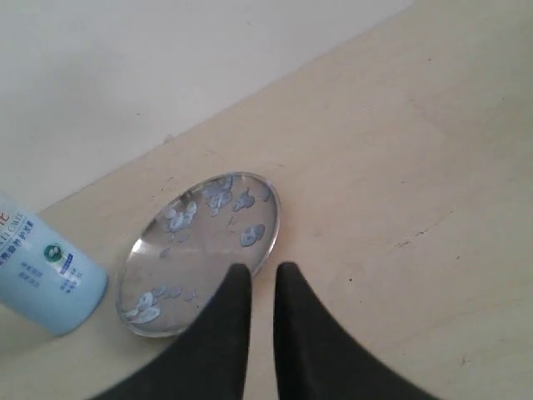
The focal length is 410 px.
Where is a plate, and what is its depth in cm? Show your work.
Location: (219, 224)
Edge pixels: (118, 312), (274, 190)
Span in pixels = √((274 - 118)² + (312 - 190)²) = 198 px
Physical span ≈ 20.3 cm
Depth = focal length · physical span / span in pixels = 410 · 20.3 / 198 = 42.0 cm
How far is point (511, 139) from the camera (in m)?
0.340
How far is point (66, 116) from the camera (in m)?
0.644
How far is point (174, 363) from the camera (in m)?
0.069
